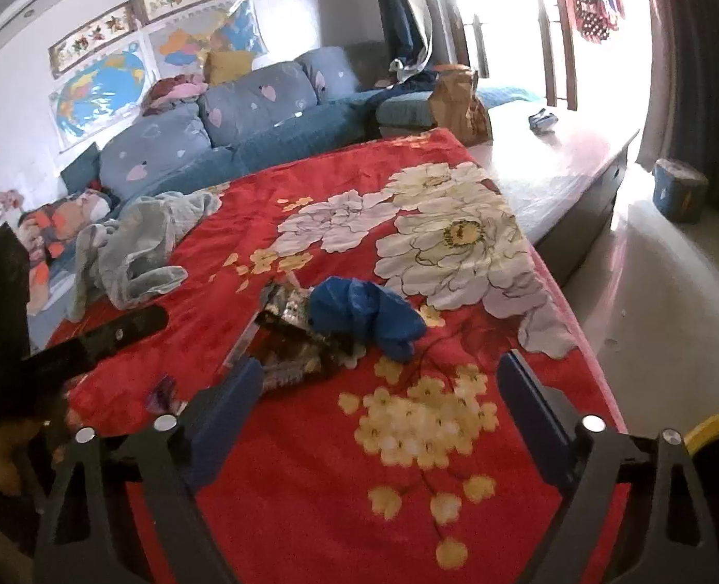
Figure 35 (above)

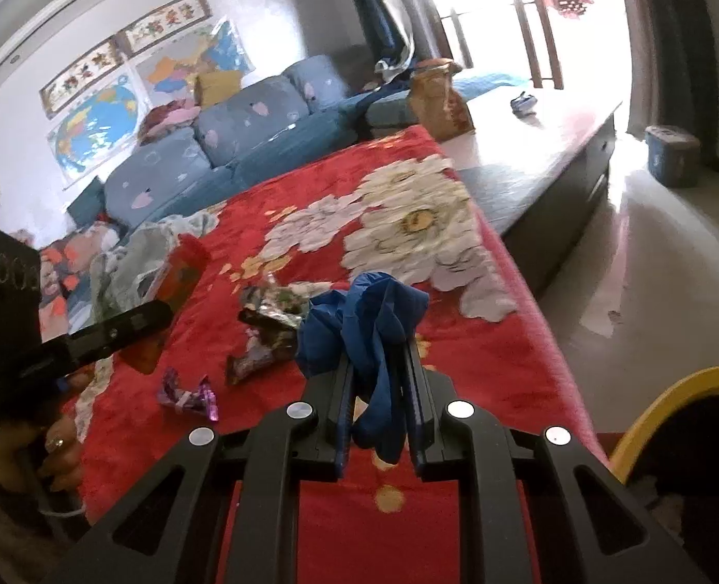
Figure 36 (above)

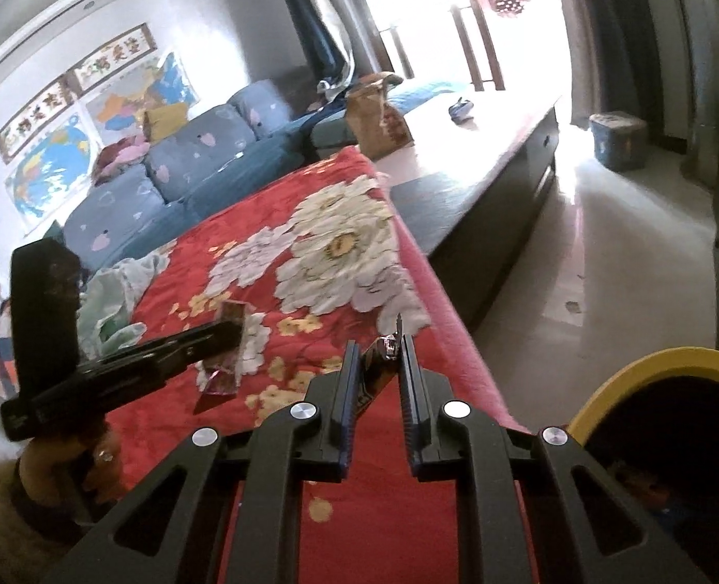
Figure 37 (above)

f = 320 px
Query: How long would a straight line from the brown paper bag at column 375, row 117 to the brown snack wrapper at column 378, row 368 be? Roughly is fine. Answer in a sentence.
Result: The straight-line distance between the brown paper bag at column 375, row 117 and the brown snack wrapper at column 378, row 368 is 3 feet.
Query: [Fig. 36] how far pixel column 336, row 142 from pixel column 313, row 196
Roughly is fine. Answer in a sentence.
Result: Pixel column 336, row 142 and pixel column 313, row 196 are 6 feet apart.
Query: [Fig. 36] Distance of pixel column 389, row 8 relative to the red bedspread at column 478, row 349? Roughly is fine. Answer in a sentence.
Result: A straight line from the red bedspread at column 478, row 349 to pixel column 389, row 8 would be 9 feet long.
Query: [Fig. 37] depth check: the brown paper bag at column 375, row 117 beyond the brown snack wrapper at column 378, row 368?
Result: Yes
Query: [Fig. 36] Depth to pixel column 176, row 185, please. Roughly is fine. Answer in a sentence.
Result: Looking through the camera, pixel column 176, row 185 is about 7 feet away.
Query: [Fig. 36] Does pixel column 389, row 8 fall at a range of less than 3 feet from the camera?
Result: No
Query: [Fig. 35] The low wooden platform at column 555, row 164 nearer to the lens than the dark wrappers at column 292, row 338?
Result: No
